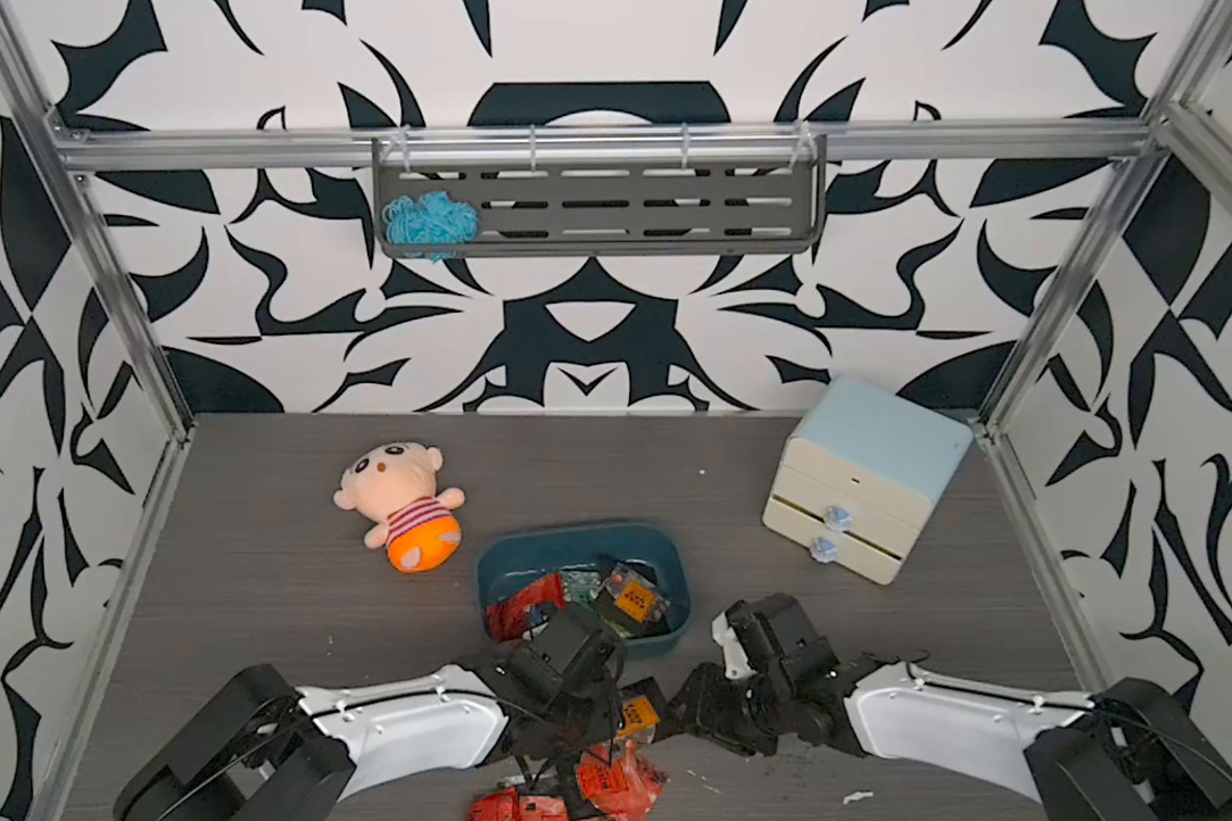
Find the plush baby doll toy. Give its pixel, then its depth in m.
(394, 483), 1.047 m
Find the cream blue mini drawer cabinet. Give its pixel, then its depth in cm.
(856, 484), 97.3 cm
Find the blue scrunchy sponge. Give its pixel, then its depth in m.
(430, 221), 0.920 m
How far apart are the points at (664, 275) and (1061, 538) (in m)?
0.631
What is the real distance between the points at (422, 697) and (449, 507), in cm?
48.9
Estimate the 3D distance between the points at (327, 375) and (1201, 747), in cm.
103.8
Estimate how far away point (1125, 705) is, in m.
0.495
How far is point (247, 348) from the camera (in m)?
1.177
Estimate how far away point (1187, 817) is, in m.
0.474
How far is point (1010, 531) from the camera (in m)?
1.103
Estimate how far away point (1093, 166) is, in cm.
97.7
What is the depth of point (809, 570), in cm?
106.3
